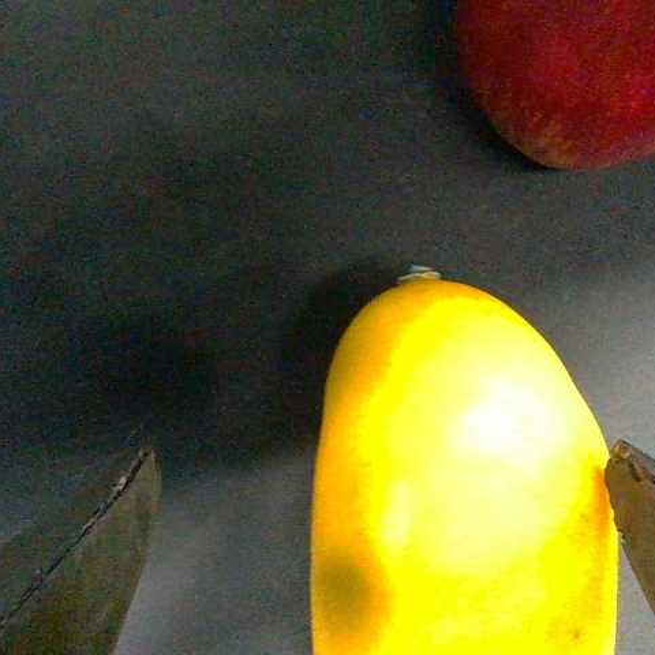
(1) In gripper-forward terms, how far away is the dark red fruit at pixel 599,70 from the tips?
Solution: Roughly 43 mm.
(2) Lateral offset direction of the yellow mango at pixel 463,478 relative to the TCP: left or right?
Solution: Right.
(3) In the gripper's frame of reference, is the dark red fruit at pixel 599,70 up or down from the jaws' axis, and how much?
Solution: Up: 62 mm.
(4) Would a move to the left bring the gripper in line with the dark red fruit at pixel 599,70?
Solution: No.
